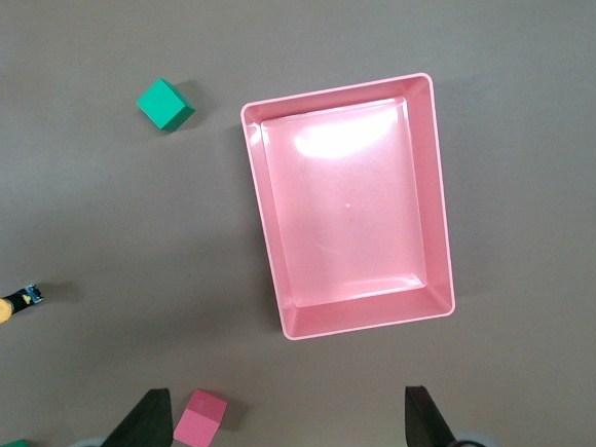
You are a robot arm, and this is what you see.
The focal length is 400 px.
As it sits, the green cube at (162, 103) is 5 cm tall.
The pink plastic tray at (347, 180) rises 8 cm from the work surface.
